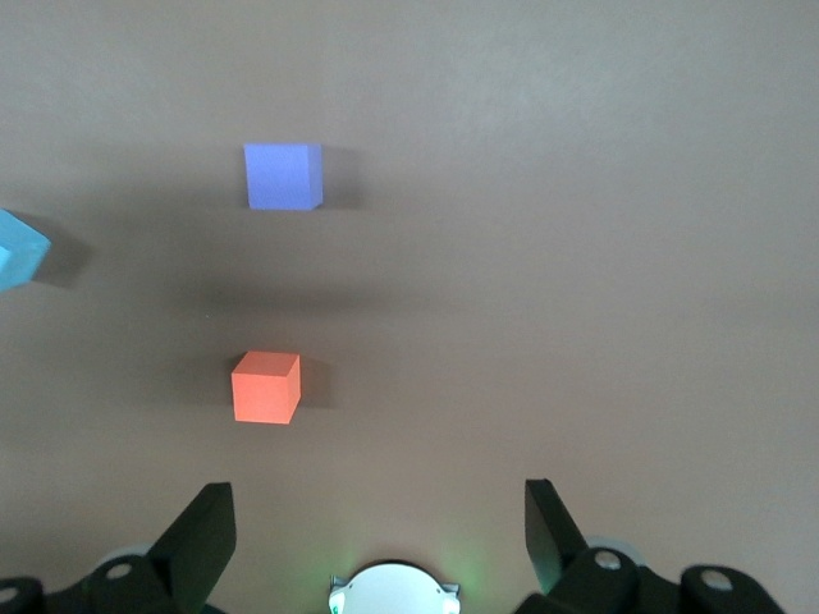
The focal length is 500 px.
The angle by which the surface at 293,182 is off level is 1 deg.
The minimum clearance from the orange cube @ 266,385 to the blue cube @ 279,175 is 0.177 meters.
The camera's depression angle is 70 deg.
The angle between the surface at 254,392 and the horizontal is 2 deg.
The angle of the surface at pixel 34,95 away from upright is 90 deg.
